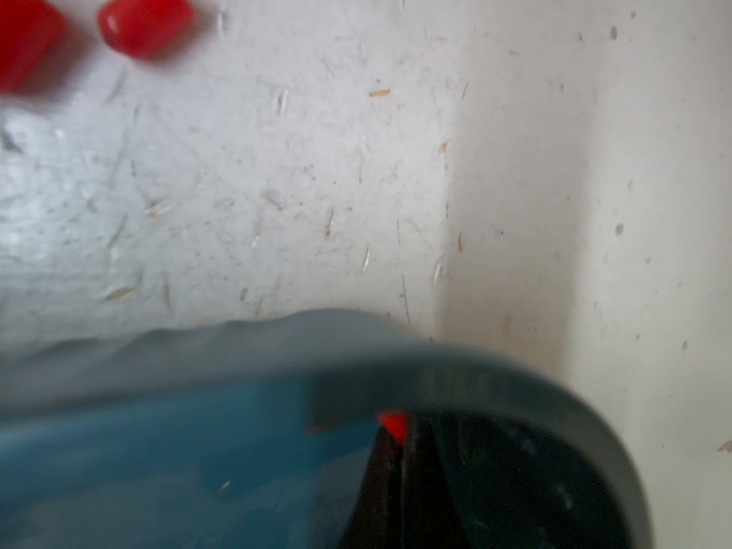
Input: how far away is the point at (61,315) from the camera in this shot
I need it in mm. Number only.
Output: 81
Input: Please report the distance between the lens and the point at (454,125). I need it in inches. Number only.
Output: 3.9
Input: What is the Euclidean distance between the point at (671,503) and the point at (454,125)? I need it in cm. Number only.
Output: 24.8
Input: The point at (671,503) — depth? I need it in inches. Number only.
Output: 6.8
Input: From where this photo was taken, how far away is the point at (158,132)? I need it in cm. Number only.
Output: 8.0
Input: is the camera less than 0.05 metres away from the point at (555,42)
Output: No
